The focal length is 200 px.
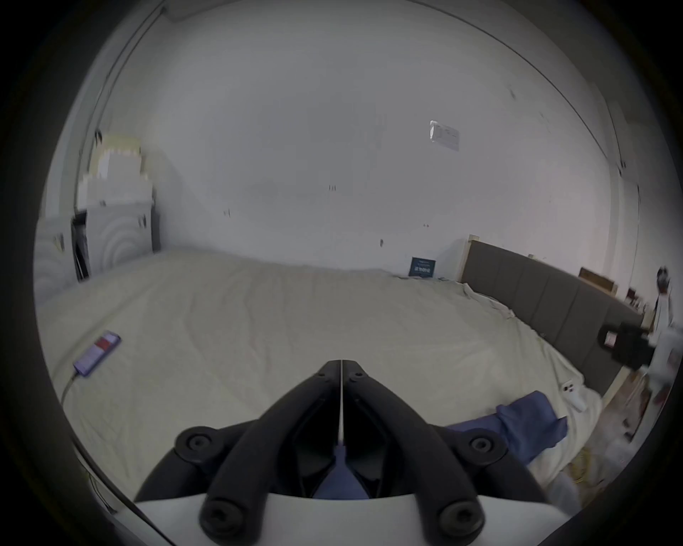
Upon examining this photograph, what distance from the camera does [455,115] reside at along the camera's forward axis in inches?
37.15

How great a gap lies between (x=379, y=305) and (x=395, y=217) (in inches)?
25.86

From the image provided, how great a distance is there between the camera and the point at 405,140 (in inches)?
39.94

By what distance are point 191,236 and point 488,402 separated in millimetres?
1678

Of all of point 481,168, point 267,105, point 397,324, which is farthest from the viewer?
point 481,168

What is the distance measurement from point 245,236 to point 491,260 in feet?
4.76

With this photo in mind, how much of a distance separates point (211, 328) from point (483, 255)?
1.32 metres

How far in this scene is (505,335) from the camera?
0.56 m

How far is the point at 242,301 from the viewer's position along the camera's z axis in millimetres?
600

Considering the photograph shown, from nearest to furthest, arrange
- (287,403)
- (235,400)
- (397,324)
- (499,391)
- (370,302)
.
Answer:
1. (287,403)
2. (235,400)
3. (499,391)
4. (397,324)
5. (370,302)

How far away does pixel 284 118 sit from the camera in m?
0.94

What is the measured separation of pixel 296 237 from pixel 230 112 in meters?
0.98

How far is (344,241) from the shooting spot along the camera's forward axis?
1.19 m

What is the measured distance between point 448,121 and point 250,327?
61.65 inches

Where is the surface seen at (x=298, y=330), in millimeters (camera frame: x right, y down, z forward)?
(-117, 151, 518)

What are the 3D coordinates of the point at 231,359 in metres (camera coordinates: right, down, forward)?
(-0.237, 0.184, 0.365)

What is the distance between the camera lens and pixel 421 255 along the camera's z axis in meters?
1.24

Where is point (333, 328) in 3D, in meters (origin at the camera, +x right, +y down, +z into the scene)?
(-0.025, 0.153, 0.554)

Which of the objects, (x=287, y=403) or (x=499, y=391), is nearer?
(x=287, y=403)

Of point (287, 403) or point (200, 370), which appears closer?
point (287, 403)

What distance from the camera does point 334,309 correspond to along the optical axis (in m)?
0.67

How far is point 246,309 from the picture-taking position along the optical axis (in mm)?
565
